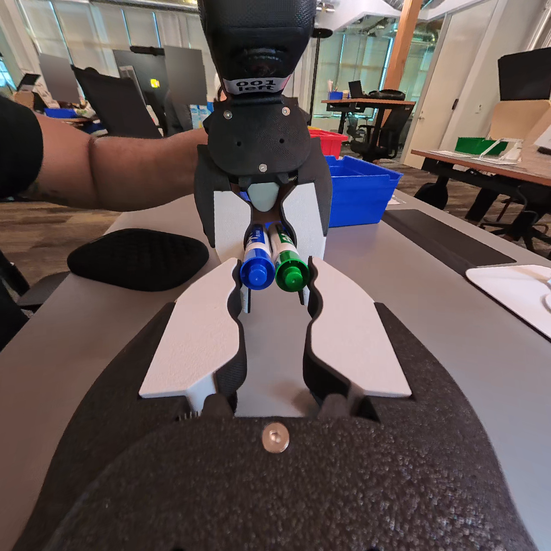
How far does the spot at pixel [495, 479] lie from the point of view of this shot?
(a) 86 mm
(b) 47 mm
(c) 290 mm
(d) 158 mm

(b) 47 mm

Range to the spot at pixel [430, 269]?
(a) 359 mm
(b) 77 mm
(c) 36 mm
(d) 167 mm

(a) 359 mm

Figure out whether the spot at pixel [519, 144] or the spot at pixel [525, 48] is nearer the camera.
(a) the spot at pixel [525, 48]
(b) the spot at pixel [519, 144]

(b) the spot at pixel [519, 144]

Depth estimate for the spot at pixel [416, 118], please.
(a) 1424 mm
(b) 2615 mm
(c) 4800 mm

(c) 4800 mm

